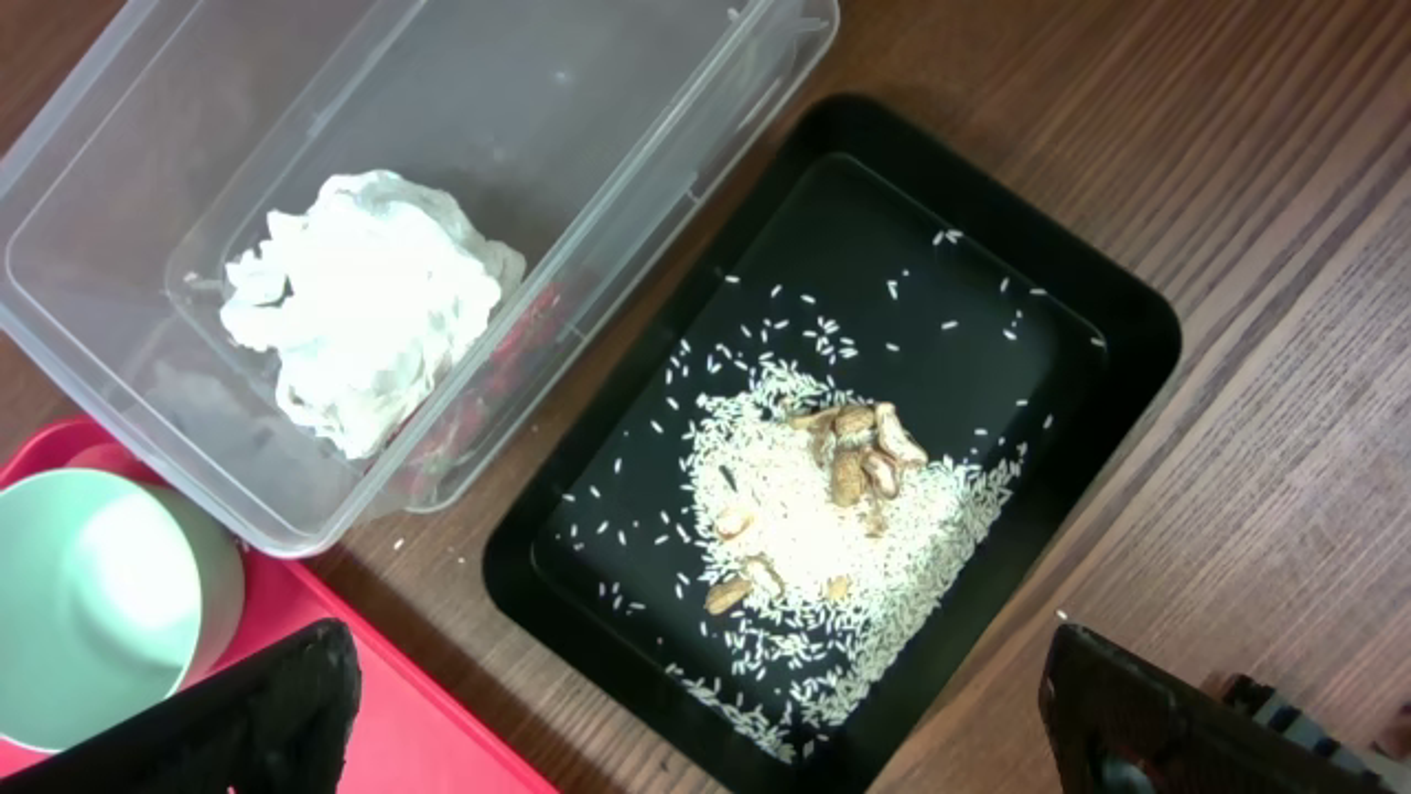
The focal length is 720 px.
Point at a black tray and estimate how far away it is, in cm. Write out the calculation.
Location: (865, 188)
Edges: (639, 715), (1021, 201)
Span in pixels = sqrt((1021 - 639)**2 + (715 - 201)**2) = 640 px
True span ~ 27.2 cm
Distance = focal length * true span / span in pixels = 720 * 27.2 / 640 = 30.6 cm
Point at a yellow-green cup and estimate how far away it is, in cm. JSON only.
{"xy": [120, 561], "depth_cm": 34.6}
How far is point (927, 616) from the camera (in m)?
0.32
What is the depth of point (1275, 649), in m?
0.32
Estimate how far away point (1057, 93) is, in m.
0.34
